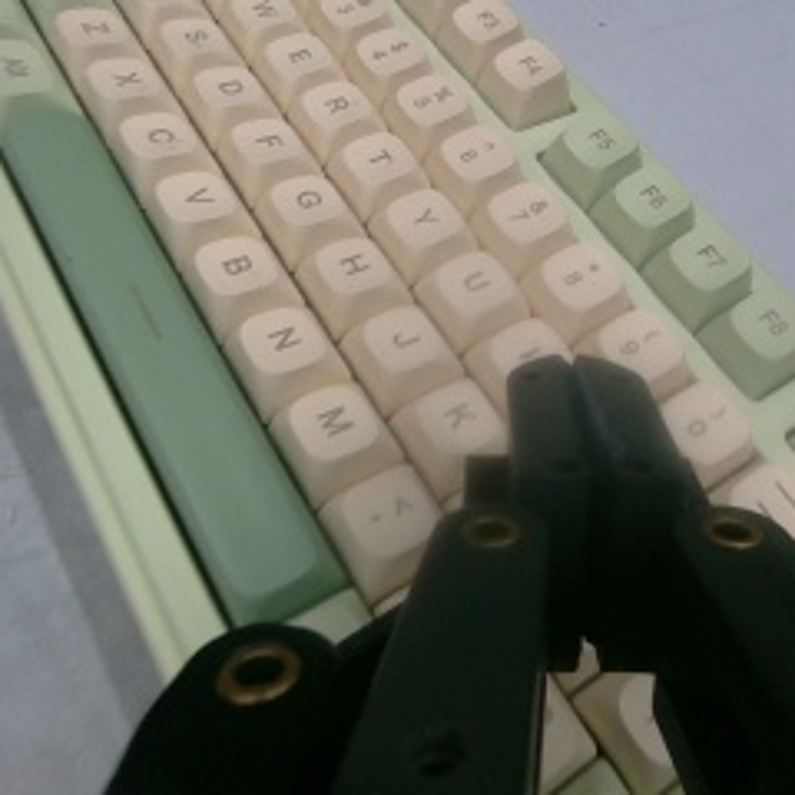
Prompt: Estimate the distance between the camera and the green space bar. Use mm. Tell me briefly.
Response: 107 millimetres or so.

Prompt: Measure the straight-line distance from the green space bar located at (273, 571) to the keyboard located at (316, 207). Use mm. Tell me briefly.
Response: Best guess: 74 millimetres.

Prompt: Width of the green space bar please. Use mm. Tell me briefly.
Response: The green space bar: about 17 millimetres.

Prompt: How far is the keyboard from where the picture was taken? Use mm. Tell me briefly.
Response: Roughly 144 millimetres from the viewpoint.

